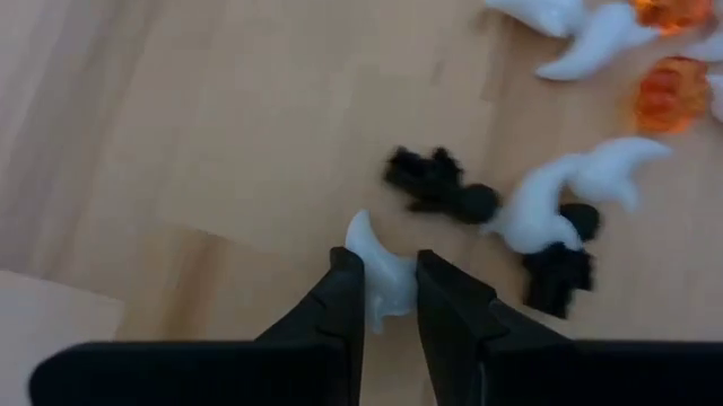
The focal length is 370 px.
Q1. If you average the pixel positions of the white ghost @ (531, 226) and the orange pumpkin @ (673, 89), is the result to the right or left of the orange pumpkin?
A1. left

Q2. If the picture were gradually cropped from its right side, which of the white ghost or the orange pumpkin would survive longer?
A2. the white ghost

